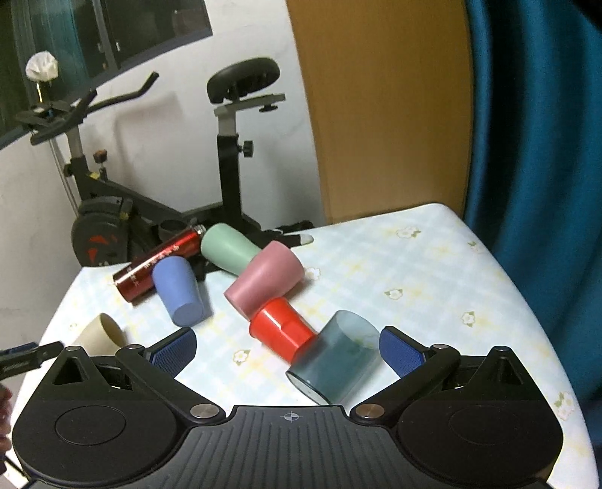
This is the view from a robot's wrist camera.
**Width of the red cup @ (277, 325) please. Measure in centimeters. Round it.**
6 centimetres

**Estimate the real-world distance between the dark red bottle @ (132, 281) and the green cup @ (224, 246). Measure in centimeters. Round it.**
18 centimetres

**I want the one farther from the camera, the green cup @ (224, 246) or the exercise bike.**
the exercise bike

